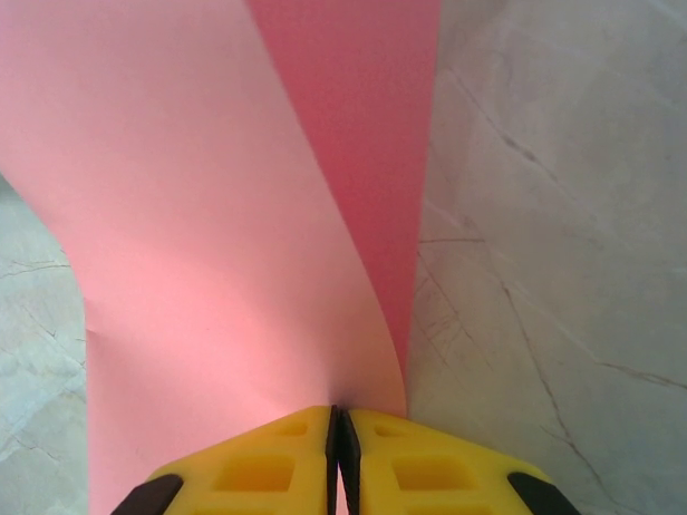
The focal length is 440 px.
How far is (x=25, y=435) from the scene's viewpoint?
190mm

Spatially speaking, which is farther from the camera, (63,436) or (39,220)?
(63,436)

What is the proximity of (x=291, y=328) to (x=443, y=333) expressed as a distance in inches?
1.20

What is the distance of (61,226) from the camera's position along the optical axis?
116mm

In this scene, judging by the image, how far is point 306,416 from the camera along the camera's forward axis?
8.2cm

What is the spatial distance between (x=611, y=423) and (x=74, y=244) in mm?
126

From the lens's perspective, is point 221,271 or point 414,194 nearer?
point 414,194

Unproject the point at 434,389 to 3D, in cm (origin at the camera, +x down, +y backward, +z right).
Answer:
(2.3, -7.8, 1.6)

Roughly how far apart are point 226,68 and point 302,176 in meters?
0.02

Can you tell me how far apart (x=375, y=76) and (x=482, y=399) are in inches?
2.14

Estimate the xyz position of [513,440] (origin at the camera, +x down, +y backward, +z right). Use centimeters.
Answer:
(3.1, -7.3, 2.9)

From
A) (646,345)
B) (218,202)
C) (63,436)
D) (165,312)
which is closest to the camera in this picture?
(646,345)

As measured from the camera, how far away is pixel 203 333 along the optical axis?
0.10m

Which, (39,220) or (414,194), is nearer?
(414,194)

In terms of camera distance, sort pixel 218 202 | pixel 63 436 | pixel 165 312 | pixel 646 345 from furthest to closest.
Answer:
pixel 63 436 > pixel 165 312 > pixel 218 202 > pixel 646 345

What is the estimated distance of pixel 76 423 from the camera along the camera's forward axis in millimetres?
158

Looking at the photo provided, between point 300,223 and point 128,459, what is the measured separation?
118 millimetres

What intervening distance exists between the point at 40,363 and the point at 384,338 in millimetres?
143

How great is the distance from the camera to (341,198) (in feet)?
0.24

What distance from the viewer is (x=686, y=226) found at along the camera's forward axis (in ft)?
0.17

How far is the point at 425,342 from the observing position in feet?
0.25

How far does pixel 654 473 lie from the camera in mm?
64

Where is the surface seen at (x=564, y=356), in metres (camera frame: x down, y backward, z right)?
(0.015, -0.065, 0.033)
